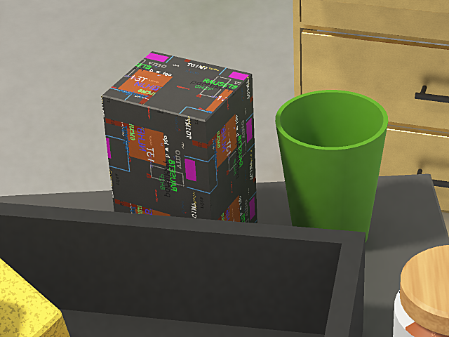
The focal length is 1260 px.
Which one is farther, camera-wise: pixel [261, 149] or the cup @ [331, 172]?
pixel [261, 149]
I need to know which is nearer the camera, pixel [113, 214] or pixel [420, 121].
pixel [113, 214]
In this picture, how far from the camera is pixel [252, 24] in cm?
287
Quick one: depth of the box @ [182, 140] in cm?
76
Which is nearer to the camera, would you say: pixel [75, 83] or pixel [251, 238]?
pixel [251, 238]
